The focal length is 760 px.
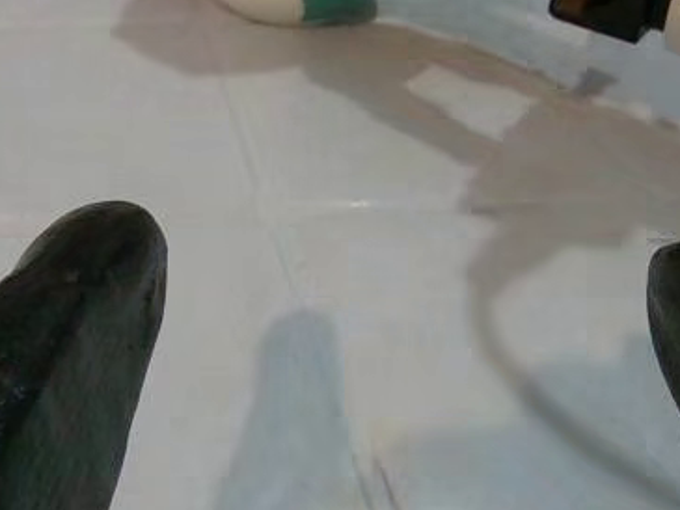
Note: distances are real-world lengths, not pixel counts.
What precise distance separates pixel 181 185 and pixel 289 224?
3.2cm

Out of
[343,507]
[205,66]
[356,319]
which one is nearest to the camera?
[343,507]

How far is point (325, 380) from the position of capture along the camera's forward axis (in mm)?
156

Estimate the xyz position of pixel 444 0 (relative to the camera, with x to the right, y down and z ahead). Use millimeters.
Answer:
(41, -99, 286)

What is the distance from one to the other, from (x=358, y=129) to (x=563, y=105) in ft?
0.226

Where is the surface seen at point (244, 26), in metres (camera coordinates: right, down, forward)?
(-0.033, -0.081, 0.262)

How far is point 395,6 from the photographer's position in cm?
28.0

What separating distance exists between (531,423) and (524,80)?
134 millimetres

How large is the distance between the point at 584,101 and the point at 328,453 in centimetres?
15.3

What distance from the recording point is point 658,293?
99mm

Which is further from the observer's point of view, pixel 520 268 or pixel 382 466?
pixel 520 268

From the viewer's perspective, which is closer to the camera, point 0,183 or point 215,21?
point 0,183

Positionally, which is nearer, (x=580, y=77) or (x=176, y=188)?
(x=176, y=188)

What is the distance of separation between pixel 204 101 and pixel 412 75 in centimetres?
6.9

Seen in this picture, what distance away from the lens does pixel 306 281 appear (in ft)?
0.578

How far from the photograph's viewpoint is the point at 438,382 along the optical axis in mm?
158

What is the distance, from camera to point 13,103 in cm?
22.2

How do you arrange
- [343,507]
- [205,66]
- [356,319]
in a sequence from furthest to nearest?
[205,66] > [356,319] > [343,507]

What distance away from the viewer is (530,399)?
15.6cm

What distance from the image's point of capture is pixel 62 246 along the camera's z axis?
0.083 m

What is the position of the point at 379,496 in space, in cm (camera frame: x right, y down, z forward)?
(0.7, 4.3, 13.9)

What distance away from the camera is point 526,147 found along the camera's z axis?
22.0cm

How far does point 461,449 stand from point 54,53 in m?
0.183
